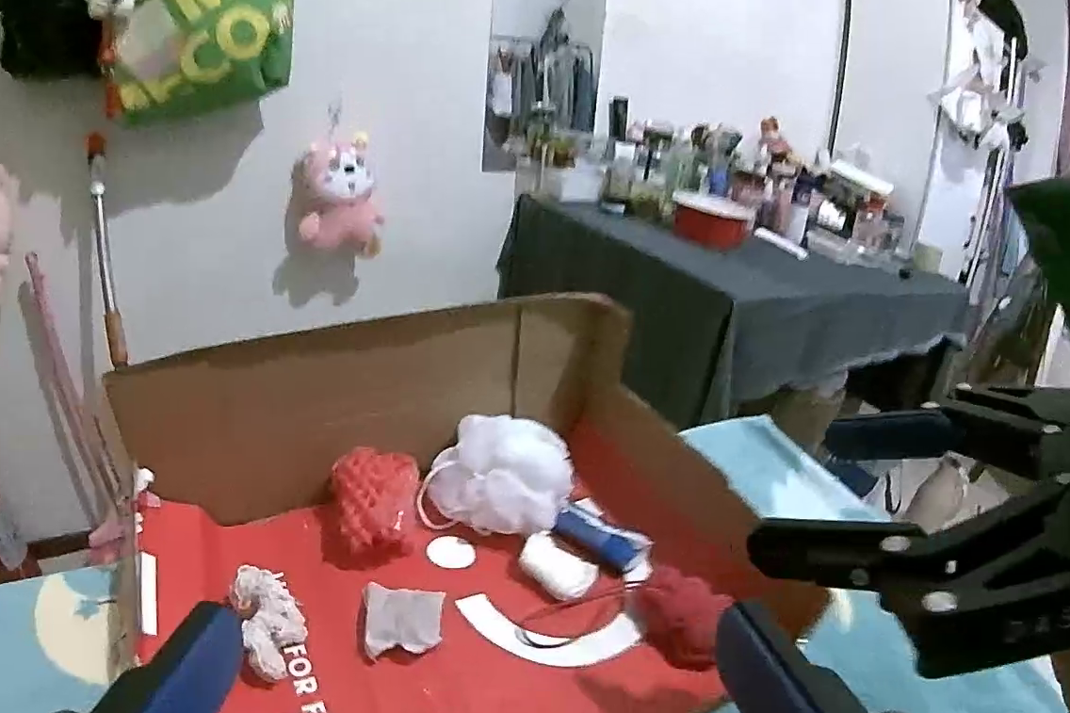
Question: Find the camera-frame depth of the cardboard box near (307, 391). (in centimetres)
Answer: 35.5 cm

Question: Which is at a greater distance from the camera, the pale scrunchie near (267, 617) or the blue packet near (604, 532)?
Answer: the blue packet

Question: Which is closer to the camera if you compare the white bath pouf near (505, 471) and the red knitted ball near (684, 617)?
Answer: the red knitted ball

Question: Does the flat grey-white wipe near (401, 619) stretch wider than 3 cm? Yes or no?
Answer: yes

